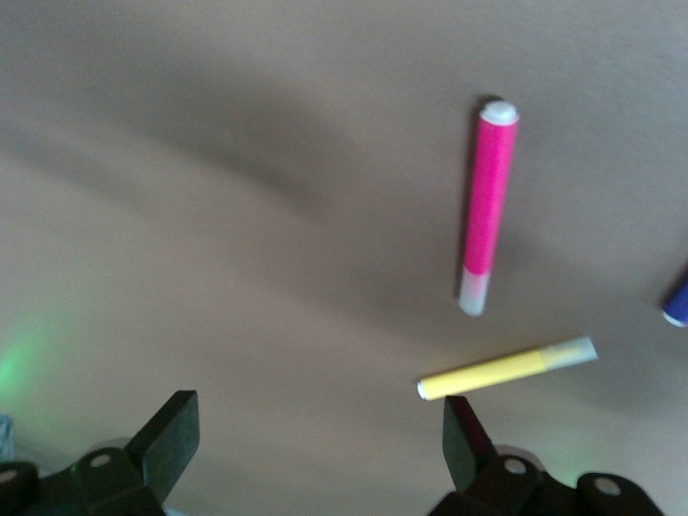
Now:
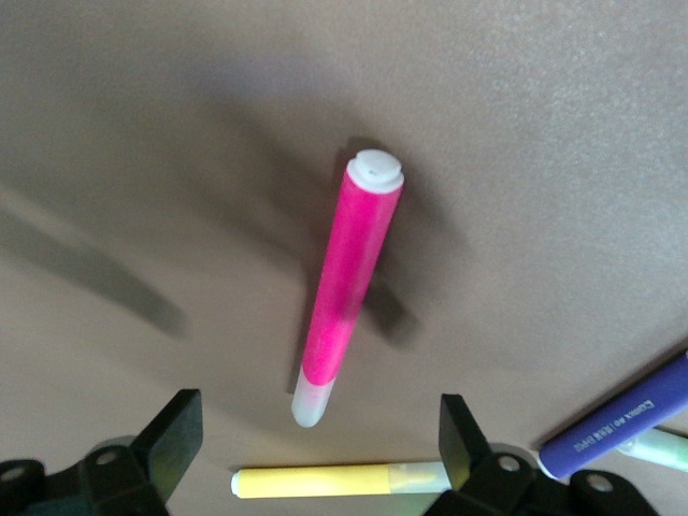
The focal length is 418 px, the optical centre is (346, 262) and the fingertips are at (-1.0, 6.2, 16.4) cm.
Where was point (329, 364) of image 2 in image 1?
[486, 256]
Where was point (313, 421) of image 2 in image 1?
[476, 312]
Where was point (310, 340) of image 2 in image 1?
[469, 239]
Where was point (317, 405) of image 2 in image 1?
[480, 293]
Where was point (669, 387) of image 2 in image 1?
out of view
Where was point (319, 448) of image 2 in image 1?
[481, 344]
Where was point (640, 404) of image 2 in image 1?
out of view
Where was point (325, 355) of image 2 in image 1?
[482, 249]
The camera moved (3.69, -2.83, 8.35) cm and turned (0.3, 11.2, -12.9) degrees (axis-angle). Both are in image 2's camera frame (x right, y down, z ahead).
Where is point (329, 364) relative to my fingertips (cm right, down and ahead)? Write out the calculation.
Match in image 1: (486, 256)
Lens distortion: small
Without the rotation = (486, 256) rotated by (-0.3, -11.2, 12.9) degrees = (398, 280)
Parallax in y = 280 - 364 = -84 px
Pixels from centre = 280 - 262 = 18 px
Depth = (focal length * move down - pixels from centre * move ahead) / parallax = (418 * (-2.83) - 18 * 8.35) / (-84) = (-1182.94 - 150.3) / (-84) = -1333.24 / (-84) = 15.9 cm
Right of the camera = (x - centre x) * depth / focal length = (329 - 346) * 15.9 / 418 = -0.6 cm
Down from the camera = (y - centre y) * depth / focal length = (364 - 262) * 15.9 / 418 = 3.9 cm
From the fingertips = (right, down, depth) - fingertips = (-0.6, 3.9, 15.9) - (-1.0, 6.2, 16.4) = (0.4, -2.3, -0.5) cm
Between the fingers? no
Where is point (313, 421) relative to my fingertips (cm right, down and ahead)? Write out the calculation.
Match in image 1: (476, 312)
Lens distortion: small
Without the rotation = (476, 312) rotated by (-0.3, -11.2, 12.9) degrees = (377, 330)
Parallax in y = 330 - 421 = -91 px
Pixels from centre = 330 - 262 = 68 px
Depth = (focal length * move down - pixels from centre * move ahead) / parallax = (418 * (-2.83) - 68 * 8.35) / (-91) = (-1182.94 - 567.8) / (-91) = -1750.74 / (-91) = 19.2 cm
Right of the camera = (x - centre x) * depth / focal length = (313 - 346) * 19.2 / 418 = -1.5 cm
Down from the camera = (y - centre y) * depth / focal length = (421 - 262) * 19.2 / 418 = 7.3 cm
From the fingertips = (right, down, depth) - fingertips = (-1.5, 7.3, 19.2) - (-1.0, 6.2, 16.4) = (-0.5, 1.1, 2.8) cm
Between the fingers? no
